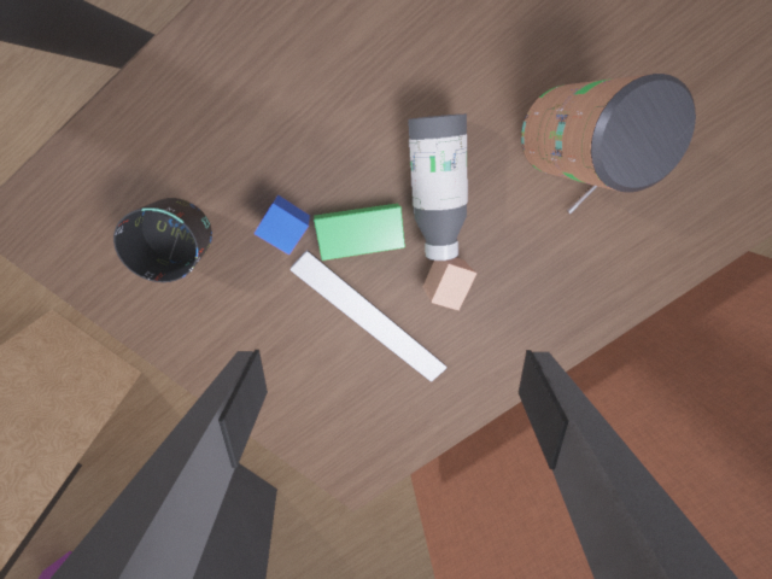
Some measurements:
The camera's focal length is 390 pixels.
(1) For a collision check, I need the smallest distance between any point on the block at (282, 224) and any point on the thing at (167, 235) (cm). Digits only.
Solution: 4.2
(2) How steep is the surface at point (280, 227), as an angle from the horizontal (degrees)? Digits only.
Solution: 0
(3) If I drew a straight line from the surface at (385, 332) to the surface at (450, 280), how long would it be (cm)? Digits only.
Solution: 9.3
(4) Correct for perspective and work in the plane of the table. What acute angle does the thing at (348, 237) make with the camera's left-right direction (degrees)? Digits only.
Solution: 7
